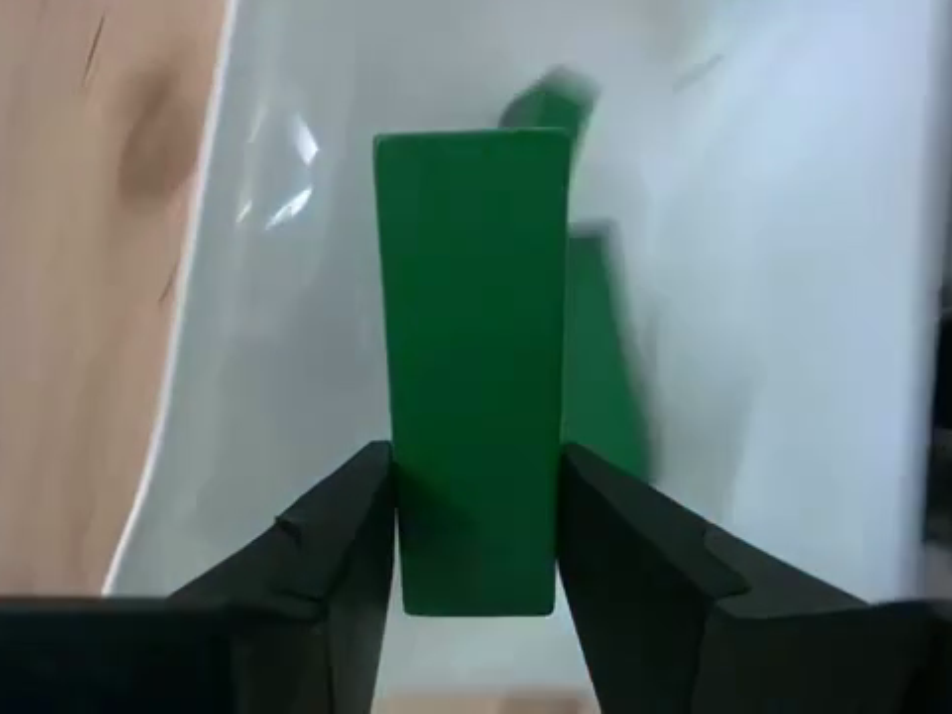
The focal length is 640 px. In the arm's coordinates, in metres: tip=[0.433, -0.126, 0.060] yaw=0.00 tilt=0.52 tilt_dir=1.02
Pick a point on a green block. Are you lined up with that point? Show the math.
Green block: at (469, 338)
Spot straight below the gripper: (482, 475)
Error right in the image ~ -0.011 m
Error up in the image ~ 0.020 m
Image right, in the arm's axes = (cos(yaw), sin(yaw)) = (cos(0.00), sin(0.00)) = (1.000, 0.000)
Image up, in the arm's axes = (-sin(yaw), cos(yaw)) = (0.000, 1.000)
Move = error right * image right + error up * image up = -0.011 * (1.000, 0.000) + 0.020 * (0.000, 1.000) = (-0.011, 0.020) m
Goal = tip + move = (0.433, -0.126) + (-0.011, 0.020) = (0.422, -0.106) m
Length of the move = sqrt((-0.011)**2 + 0.020**2) = 0.023 m
Lined up (within 0.02 m)? 0.023 >= 0.02, so no
